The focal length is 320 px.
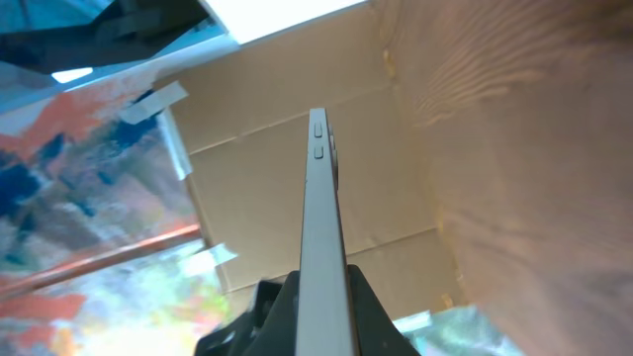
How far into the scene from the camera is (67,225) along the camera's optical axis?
85.8 cm

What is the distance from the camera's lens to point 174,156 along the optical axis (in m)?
0.837

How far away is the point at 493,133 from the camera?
417 millimetres

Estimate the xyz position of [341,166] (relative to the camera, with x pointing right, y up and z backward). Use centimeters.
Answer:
(7.1, 2.4, -81.3)

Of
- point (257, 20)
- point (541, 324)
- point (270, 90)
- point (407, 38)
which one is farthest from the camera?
point (270, 90)

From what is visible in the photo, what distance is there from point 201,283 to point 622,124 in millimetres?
874

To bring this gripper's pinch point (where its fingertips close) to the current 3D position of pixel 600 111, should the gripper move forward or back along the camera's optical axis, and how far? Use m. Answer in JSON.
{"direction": "forward", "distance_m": 0.153}

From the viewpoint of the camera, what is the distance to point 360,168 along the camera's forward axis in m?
0.811

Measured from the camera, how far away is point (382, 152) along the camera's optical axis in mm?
803

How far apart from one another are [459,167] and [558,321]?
0.867 ft

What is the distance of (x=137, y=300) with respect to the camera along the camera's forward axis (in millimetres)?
862

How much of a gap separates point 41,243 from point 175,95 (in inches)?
21.57

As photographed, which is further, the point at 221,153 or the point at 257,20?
the point at 221,153

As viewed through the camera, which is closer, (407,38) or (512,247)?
(512,247)

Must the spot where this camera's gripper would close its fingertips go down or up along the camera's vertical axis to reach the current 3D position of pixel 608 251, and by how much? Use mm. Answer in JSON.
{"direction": "down", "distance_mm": 34}

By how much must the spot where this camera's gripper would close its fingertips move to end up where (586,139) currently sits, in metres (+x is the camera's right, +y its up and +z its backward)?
(0.233, 0.066, -0.177)

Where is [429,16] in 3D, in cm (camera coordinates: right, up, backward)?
(17.8, 24.5, -48.8)

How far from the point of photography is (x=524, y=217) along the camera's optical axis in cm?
40.8

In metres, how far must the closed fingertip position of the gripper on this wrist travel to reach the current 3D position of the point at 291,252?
0.759

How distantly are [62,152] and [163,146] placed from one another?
281 millimetres

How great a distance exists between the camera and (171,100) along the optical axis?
0.831 m

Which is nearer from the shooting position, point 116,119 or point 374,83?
point 374,83

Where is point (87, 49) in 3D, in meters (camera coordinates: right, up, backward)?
(-0.544, 0.304, -0.764)

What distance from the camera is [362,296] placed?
0.075m

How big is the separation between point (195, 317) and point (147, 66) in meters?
0.678

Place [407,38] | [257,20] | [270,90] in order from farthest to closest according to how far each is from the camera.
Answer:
[270,90] > [257,20] > [407,38]

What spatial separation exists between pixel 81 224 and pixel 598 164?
3.463ft
